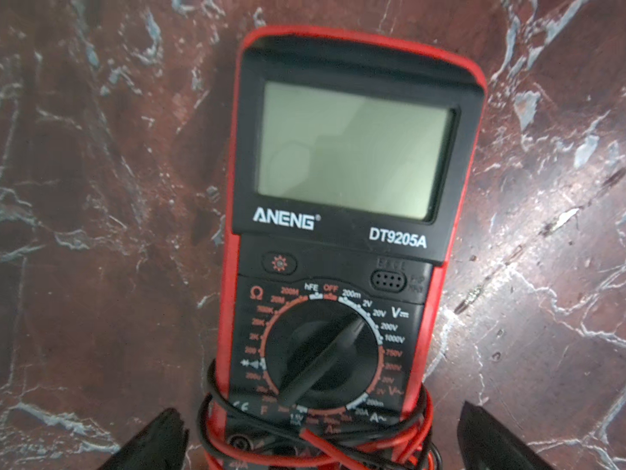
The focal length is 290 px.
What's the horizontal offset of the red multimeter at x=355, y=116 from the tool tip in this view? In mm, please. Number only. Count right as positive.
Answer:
+11
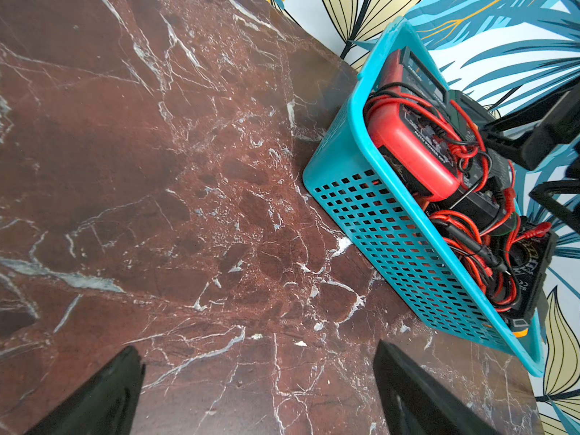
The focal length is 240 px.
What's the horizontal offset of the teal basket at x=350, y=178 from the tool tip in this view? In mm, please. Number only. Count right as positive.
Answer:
+83
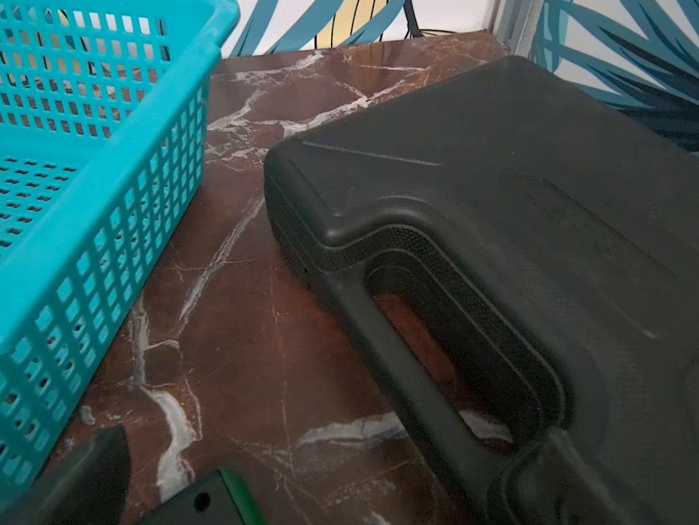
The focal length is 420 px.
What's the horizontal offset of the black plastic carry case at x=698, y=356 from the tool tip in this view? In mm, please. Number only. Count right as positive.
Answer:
+121
